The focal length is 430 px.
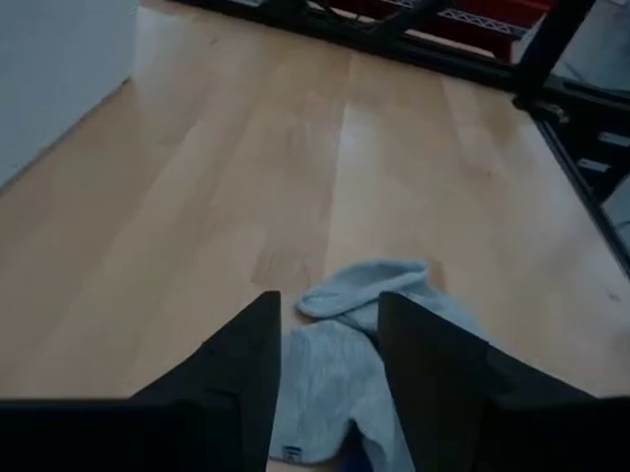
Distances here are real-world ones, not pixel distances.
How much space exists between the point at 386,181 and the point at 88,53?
25.4 centimetres

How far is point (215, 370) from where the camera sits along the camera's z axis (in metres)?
0.065

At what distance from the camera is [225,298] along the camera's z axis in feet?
0.780

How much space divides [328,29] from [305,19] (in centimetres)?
3.7

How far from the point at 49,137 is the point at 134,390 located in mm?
204

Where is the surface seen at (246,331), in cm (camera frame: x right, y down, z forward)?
(-1.3, 1.8, 8.1)

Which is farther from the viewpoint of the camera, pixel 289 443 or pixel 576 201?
pixel 576 201

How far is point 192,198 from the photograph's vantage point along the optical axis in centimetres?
29.2

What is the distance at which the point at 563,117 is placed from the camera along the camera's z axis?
63.6cm

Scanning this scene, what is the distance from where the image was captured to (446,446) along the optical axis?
72 mm

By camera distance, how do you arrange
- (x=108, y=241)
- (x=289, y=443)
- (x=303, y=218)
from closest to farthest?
(x=289, y=443), (x=108, y=241), (x=303, y=218)

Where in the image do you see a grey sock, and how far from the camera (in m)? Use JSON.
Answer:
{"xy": [336, 361], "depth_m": 0.205}

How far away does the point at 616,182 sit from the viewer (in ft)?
2.292

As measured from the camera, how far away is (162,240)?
0.257 metres

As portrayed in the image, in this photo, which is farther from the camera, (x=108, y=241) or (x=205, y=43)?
(x=205, y=43)

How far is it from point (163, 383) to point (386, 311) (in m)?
0.055

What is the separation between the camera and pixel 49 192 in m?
0.263

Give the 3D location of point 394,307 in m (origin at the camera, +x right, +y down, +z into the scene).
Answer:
(0.018, 0.016, 0.097)
